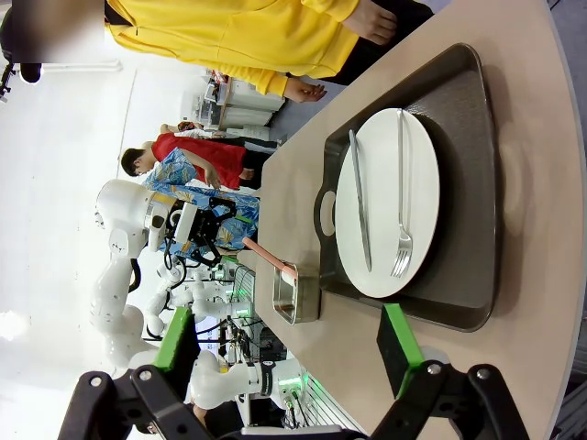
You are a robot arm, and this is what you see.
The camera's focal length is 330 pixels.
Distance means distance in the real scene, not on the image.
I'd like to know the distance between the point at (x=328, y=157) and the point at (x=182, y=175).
~1353 mm
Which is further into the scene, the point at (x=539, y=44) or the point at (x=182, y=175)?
the point at (x=182, y=175)
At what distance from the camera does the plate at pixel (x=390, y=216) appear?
~429 mm
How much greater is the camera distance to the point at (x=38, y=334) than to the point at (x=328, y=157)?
~3086 mm
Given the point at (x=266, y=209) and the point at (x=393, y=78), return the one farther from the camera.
the point at (x=266, y=209)
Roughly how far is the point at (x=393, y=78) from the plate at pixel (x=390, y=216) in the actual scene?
~217 mm
